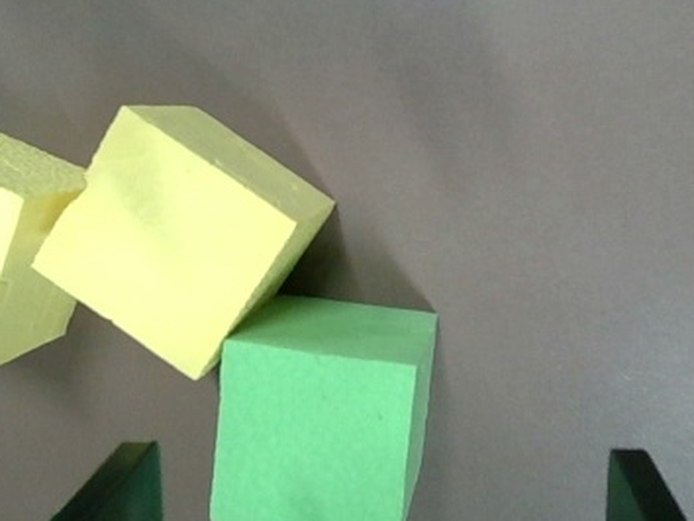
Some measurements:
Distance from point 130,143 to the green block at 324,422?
10.2 centimeters
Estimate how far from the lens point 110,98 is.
29.2 centimeters
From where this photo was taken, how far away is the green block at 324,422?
23.6 centimeters
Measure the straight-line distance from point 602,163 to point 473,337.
8.0 centimeters
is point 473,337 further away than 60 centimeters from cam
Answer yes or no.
no
